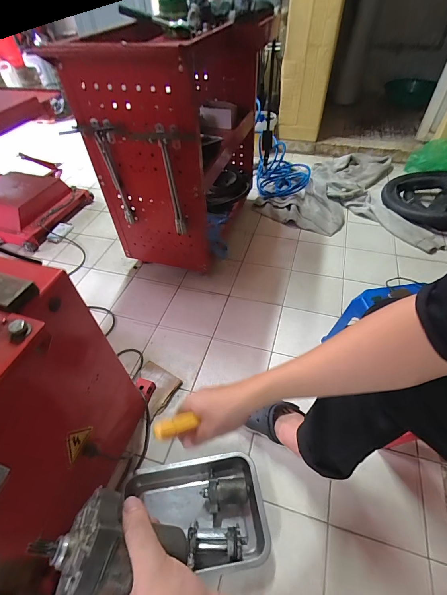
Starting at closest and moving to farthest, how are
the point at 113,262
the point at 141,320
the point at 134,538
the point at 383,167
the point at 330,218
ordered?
1. the point at 134,538
2. the point at 141,320
3. the point at 113,262
4. the point at 330,218
5. the point at 383,167

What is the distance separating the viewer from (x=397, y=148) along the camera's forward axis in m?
1.991

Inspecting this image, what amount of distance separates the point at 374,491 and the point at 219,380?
47.3 centimetres

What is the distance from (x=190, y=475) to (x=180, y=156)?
2.750ft

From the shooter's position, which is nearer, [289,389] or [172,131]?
[289,389]

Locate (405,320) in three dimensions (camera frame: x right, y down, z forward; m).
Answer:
(0.190, 0.024, 0.311)

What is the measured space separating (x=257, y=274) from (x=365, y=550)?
884mm

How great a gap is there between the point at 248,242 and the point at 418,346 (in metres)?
1.057

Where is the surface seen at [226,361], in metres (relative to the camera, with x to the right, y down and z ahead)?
(0.008, 0.200, 0.923)

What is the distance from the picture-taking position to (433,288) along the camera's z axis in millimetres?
295

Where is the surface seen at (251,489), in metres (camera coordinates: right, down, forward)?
(0.066, 0.455, 0.690)

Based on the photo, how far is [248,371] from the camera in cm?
90.2

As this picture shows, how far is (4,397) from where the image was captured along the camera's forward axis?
71.0 centimetres

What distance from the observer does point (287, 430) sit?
0.697 metres

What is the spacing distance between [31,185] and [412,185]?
206.3 cm

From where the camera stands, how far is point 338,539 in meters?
0.637

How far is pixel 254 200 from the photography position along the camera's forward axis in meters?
1.614

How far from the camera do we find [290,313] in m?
1.069

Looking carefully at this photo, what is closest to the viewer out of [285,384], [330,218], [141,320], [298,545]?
[285,384]

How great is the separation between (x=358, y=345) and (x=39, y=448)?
2.598 feet

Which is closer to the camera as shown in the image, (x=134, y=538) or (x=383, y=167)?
(x=134, y=538)

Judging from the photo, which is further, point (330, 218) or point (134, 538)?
point (330, 218)

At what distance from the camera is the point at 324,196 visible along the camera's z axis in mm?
1603
